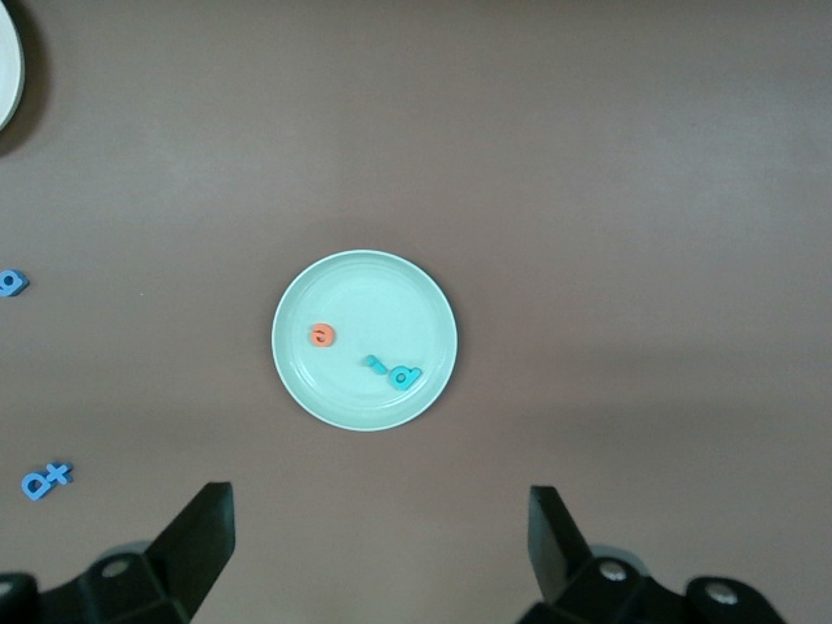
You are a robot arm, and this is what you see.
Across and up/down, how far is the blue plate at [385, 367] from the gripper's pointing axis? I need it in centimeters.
You'd move 2.3cm to the left and 4.6cm down.

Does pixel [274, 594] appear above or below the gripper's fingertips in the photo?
Pixel [274, 594] appears below the gripper's fingertips in the photo.

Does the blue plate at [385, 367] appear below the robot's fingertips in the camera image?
No.

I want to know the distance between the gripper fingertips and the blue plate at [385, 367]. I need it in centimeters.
I'd put it at 40.0cm.

